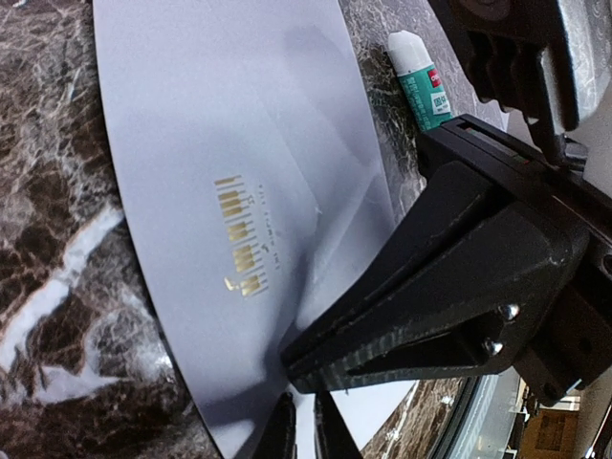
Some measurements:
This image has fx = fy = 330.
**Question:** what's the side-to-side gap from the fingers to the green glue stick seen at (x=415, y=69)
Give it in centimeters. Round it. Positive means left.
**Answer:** -6

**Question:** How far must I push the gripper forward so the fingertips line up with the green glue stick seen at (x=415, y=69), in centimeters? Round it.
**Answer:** 12

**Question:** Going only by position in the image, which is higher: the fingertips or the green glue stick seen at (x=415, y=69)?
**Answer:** the green glue stick seen at (x=415, y=69)

